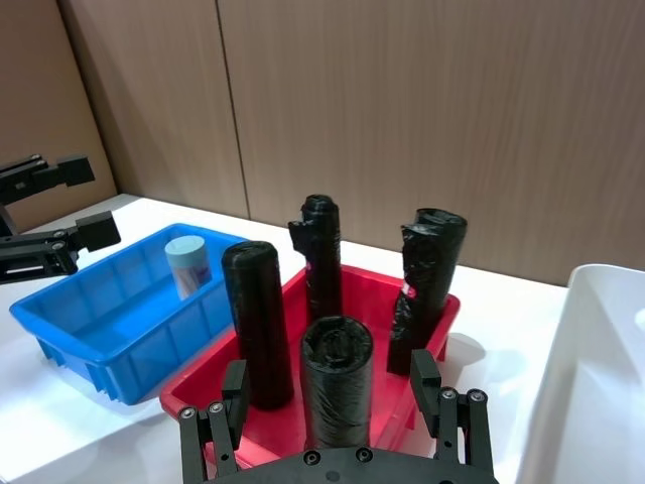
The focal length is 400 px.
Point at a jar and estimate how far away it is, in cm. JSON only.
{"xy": [188, 264], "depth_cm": 49.3}
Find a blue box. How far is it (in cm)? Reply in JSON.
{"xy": [92, 318], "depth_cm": 49.8}
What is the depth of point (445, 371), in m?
0.41
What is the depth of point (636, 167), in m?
0.43
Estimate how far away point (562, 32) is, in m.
0.41
